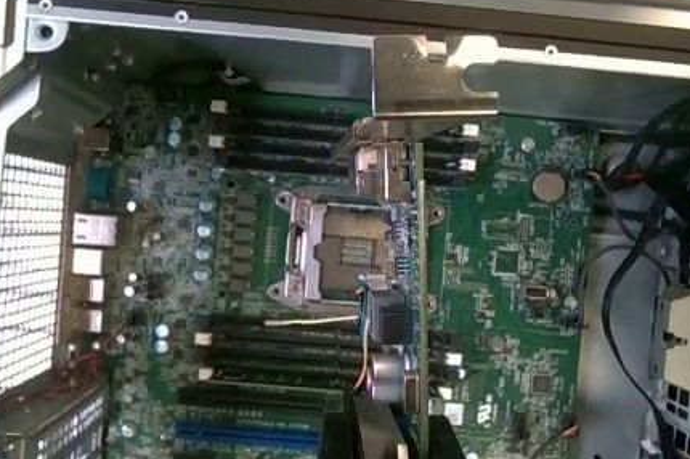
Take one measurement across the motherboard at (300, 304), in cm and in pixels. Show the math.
Real span ~ 29.7 cm
Edges: (80, 295), (578, 316)
Span in pixels = sqrt((578 - 80)**2 + (316 - 295)**2) = 498 px
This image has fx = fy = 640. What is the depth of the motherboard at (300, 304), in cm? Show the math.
Distance from the camera = focal length * real span / span in pixels = 640 * 29.7 / 498 = 38.2 cm
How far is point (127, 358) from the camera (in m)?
0.382
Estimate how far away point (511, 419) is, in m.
0.390
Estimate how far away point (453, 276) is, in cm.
38.6
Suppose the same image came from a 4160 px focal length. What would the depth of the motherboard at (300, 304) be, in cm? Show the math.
Distance from the camera = focal length * real span / span in pixels = 4160 * 29.7 / 498 = 248.1 cm
